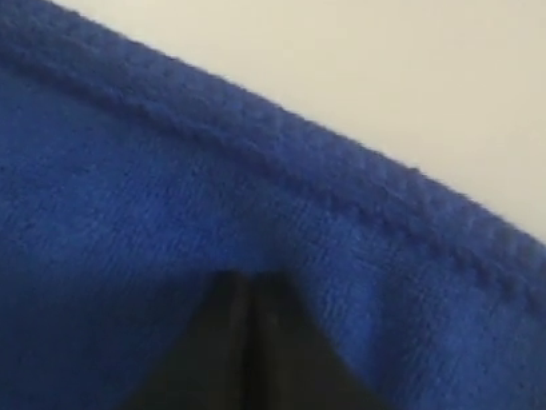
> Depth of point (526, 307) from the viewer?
about 116 mm
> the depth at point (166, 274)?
about 116 mm
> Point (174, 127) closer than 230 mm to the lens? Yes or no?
yes
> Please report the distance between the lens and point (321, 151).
about 117 mm
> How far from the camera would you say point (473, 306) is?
about 116 mm
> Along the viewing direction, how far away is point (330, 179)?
about 117 mm
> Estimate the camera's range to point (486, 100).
about 121 mm
